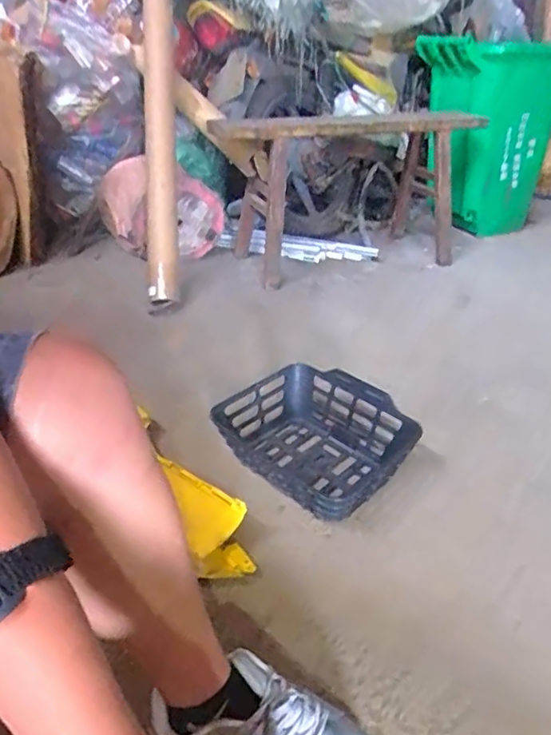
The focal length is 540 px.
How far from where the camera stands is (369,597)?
2.637 ft

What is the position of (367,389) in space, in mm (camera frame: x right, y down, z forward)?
(181, 43, 1051)

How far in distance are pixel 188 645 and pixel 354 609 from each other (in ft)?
1.159

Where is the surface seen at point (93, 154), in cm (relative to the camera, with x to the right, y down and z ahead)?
(-63.5, -74.0, 186.5)

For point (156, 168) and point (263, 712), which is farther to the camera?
point (156, 168)

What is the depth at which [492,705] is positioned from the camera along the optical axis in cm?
67.5

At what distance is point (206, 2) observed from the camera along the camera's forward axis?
1681 millimetres

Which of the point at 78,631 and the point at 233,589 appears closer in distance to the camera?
the point at 78,631

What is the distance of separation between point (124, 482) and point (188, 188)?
147.5cm

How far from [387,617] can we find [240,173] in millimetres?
1344

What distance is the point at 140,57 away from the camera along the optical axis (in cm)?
166.9

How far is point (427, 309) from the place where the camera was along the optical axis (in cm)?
173.4

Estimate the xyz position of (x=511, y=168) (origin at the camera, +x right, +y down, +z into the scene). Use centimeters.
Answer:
(92.6, -77.9, 210.5)

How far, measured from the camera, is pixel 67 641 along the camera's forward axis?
27.7 centimetres

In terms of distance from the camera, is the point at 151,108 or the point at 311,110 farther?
the point at 311,110

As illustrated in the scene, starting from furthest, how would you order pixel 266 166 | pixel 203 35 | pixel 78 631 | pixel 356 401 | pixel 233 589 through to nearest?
pixel 203 35 → pixel 266 166 → pixel 356 401 → pixel 233 589 → pixel 78 631

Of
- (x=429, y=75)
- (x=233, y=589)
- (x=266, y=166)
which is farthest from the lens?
(x=429, y=75)

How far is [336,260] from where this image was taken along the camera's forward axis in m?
1.906

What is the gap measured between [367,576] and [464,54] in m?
1.749

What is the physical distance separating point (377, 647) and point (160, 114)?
1.578 metres

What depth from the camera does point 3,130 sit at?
5.379 ft

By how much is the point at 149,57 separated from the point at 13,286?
82.7 centimetres

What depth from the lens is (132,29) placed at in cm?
169.4
